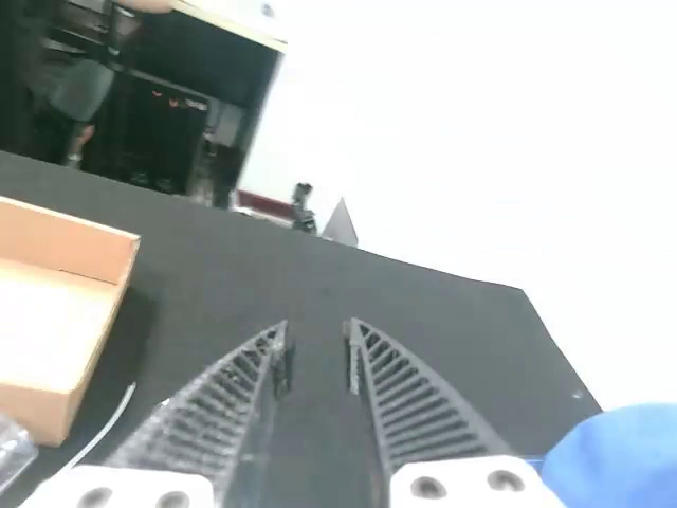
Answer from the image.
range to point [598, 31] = 62cm
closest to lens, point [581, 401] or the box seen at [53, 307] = the box seen at [53, 307]
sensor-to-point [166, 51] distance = 153cm
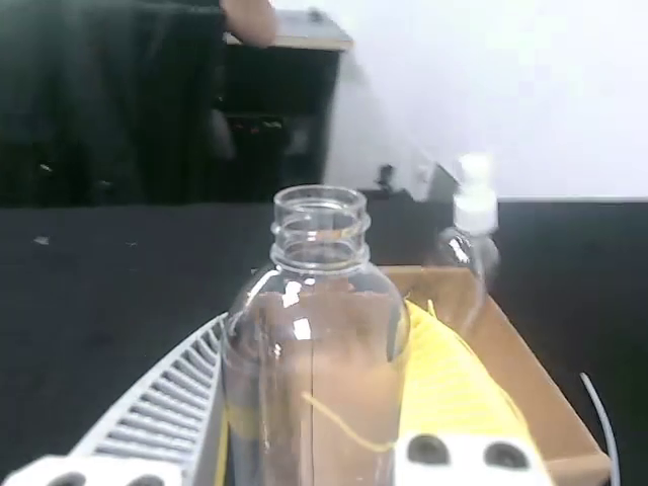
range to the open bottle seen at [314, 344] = 9cm
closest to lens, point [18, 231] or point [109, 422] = point [109, 422]
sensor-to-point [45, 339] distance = 32cm
